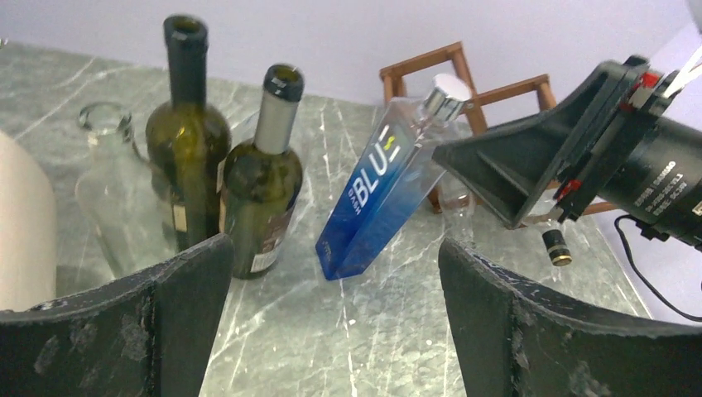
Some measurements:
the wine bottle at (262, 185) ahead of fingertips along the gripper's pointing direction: 125 millimeters
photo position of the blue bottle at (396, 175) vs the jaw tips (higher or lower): higher
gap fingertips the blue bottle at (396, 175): 183 millimeters
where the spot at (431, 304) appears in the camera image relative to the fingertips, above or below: below
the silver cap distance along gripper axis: 154 millimeters
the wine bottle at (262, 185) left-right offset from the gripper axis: 72 millimeters left
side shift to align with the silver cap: 81 millimeters right
